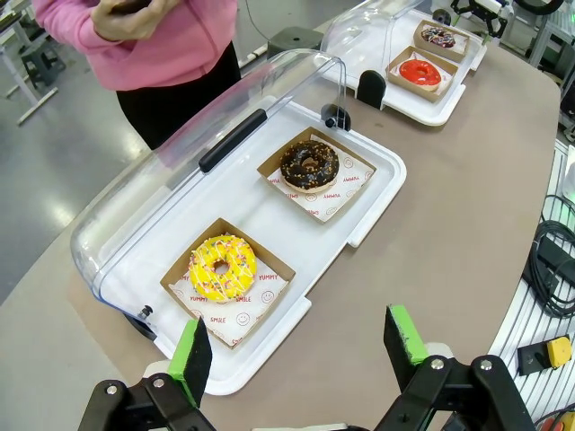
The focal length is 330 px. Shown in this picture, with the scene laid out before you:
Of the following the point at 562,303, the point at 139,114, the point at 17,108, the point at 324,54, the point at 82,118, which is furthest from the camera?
the point at 17,108

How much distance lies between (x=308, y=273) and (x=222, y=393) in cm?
19.8

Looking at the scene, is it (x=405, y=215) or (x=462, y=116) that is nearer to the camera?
(x=405, y=215)

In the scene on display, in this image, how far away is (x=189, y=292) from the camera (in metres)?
0.438

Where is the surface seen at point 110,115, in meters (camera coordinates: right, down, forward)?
(-1.258, -0.746, 2.009)

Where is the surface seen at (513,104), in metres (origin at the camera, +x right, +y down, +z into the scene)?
(0.538, -0.274, 0.607)

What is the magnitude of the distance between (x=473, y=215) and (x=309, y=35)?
4.874 ft

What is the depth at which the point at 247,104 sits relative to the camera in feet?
1.150

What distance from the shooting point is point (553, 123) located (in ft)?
1.903

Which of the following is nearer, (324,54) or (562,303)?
(324,54)

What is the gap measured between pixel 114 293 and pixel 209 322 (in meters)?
0.154

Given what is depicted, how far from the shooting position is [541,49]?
58.69 inches

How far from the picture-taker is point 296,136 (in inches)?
20.84

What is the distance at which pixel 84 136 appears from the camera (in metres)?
1.926

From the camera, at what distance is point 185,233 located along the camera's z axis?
491mm

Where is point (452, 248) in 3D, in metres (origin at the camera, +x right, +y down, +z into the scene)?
(0.255, 0.044, 0.457)

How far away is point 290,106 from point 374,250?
31.0 centimetres

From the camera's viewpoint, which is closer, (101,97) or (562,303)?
(562,303)

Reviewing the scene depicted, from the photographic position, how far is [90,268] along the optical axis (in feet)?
0.942

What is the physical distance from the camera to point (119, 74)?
0.603 m

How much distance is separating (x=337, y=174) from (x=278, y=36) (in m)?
1.432

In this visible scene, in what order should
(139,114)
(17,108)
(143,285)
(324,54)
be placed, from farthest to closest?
(17,108), (139,114), (143,285), (324,54)

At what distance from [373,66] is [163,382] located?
0.601 meters
